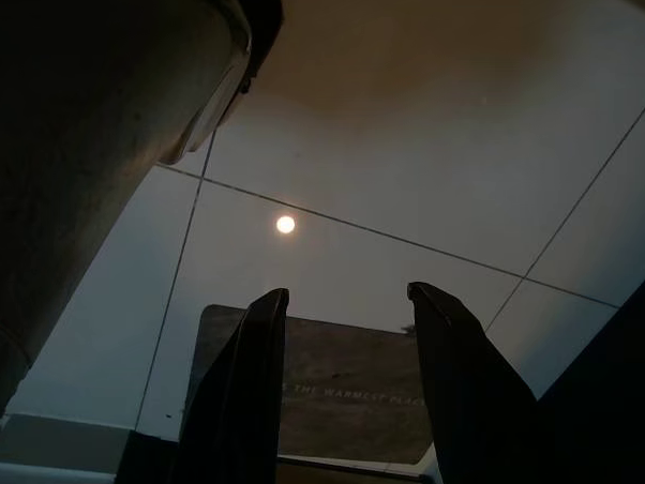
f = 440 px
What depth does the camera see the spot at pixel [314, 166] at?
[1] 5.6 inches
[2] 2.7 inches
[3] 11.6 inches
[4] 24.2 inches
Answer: [4]
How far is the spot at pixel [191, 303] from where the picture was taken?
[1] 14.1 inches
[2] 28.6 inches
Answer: [2]
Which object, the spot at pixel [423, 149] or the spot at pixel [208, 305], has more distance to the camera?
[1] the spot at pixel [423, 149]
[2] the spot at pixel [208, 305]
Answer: [2]
